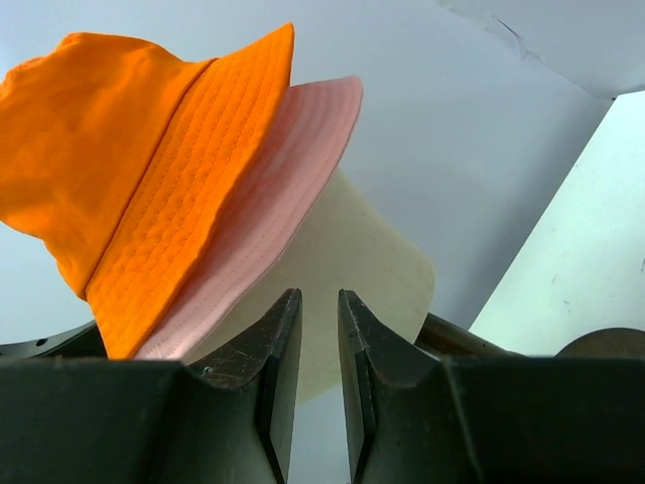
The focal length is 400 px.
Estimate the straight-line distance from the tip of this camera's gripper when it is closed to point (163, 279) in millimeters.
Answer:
94

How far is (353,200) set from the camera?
0.857 feet

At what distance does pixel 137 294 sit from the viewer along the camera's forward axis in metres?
0.208

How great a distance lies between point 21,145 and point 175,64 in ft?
0.325

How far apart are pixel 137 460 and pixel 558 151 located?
26.13 inches

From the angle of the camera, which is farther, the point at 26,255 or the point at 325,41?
the point at 26,255

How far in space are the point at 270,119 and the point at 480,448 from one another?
200mm

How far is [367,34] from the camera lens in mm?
536

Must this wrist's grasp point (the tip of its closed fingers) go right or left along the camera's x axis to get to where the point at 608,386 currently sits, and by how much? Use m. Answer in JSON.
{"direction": "right", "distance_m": 0.026}

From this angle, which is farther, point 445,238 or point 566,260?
point 445,238

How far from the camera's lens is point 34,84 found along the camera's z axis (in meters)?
0.213

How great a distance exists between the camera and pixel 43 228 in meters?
0.220

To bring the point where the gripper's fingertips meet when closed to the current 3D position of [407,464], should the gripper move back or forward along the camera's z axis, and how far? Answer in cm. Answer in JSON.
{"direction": "back", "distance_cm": 10.6}

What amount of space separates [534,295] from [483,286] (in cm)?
14.1

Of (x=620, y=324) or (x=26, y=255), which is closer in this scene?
(x=620, y=324)

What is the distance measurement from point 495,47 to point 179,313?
544 millimetres

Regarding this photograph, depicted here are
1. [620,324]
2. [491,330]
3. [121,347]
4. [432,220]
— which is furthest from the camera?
[432,220]

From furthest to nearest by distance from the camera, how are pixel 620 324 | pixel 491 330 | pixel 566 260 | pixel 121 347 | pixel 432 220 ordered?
pixel 432 220 > pixel 491 330 > pixel 566 260 > pixel 620 324 > pixel 121 347

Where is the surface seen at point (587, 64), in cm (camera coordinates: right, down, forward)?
(33.0, -21.9, 48.6)

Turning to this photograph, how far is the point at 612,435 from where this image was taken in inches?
1.17

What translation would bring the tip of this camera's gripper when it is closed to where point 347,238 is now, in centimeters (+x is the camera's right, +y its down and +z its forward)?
(2.0, -2.0, 9.9)

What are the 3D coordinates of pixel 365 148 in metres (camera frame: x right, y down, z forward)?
(0.065, -0.134, 0.576)

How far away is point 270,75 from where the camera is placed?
0.731 feet

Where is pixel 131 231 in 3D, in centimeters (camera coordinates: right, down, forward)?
(-10.2, -0.5, 21.4)

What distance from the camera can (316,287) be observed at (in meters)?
0.241

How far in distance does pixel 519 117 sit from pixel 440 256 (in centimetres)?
22.8

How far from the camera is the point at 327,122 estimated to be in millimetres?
226
